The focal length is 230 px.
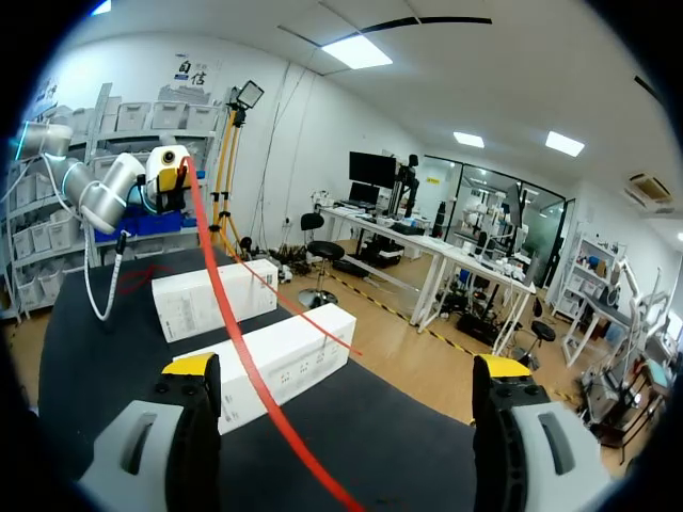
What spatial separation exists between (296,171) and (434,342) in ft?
8.61

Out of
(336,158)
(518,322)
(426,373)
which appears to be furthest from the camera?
(336,158)

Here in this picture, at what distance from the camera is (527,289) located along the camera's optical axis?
3.742 feet

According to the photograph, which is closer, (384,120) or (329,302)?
(329,302)

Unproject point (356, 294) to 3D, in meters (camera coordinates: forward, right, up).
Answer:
(2.337, 0.101, -0.356)

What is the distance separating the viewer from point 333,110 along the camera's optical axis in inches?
111.73

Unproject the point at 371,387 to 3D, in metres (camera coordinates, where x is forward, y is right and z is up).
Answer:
(0.350, 0.043, -0.223)

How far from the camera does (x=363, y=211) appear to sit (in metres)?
2.51

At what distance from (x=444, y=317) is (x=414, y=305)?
35.4cm

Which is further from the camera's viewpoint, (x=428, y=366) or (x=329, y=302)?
(x=329, y=302)

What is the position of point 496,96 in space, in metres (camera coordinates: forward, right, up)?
(1.740, 1.845, 2.030)

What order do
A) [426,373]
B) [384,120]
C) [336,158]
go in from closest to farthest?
[426,373] → [336,158] → [384,120]

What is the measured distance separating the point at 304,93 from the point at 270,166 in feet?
3.82

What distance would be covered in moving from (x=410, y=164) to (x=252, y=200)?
2.36 m

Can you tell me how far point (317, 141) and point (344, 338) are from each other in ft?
10.36

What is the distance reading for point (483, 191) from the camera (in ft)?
13.98

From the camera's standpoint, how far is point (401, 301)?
7.736 ft

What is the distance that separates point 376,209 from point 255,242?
154.2cm

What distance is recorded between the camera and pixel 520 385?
0.05m

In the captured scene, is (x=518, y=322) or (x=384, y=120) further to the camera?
(x=384, y=120)

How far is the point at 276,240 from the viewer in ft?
9.65

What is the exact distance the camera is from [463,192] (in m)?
4.73

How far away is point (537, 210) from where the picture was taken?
3667 millimetres
